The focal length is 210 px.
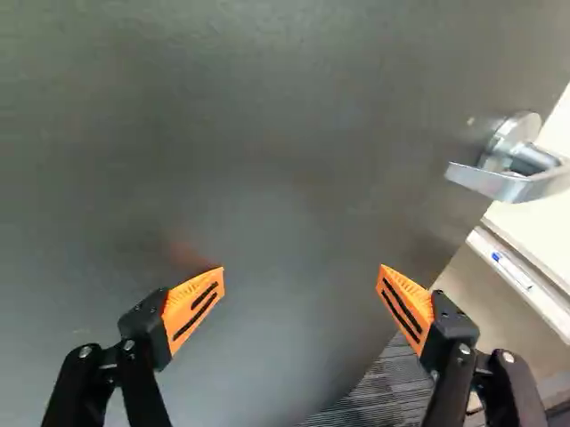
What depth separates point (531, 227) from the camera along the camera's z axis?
1.726 ft

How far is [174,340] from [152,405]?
49mm

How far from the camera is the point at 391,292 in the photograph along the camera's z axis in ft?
0.523

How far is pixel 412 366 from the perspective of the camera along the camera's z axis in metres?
0.940

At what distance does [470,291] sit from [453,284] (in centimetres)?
7.6

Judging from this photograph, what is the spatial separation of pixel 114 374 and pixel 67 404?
0.023 m

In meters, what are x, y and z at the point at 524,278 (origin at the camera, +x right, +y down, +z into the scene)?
(0.577, 0.140, 0.510)

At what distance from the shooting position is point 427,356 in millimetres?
115

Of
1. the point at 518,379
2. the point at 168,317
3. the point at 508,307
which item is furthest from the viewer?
the point at 508,307

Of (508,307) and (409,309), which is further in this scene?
(508,307)

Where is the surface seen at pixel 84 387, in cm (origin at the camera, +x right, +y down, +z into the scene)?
(-8.7, 6.9, 8.4)

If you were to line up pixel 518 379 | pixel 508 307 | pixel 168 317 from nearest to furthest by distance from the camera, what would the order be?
pixel 518 379, pixel 168 317, pixel 508 307

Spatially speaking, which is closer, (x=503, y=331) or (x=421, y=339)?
(x=421, y=339)

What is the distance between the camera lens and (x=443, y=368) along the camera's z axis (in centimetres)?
9.5

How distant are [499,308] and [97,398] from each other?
100.8cm

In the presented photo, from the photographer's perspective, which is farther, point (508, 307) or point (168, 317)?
point (508, 307)

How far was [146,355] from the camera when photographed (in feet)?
0.325

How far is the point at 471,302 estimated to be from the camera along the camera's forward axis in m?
0.796

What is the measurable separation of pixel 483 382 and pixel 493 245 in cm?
70.1

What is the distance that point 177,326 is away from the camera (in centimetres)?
12.9

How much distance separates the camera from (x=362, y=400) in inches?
32.59

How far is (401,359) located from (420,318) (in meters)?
1.099

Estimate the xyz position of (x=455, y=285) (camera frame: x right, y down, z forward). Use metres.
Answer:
(0.672, 0.257, 0.864)
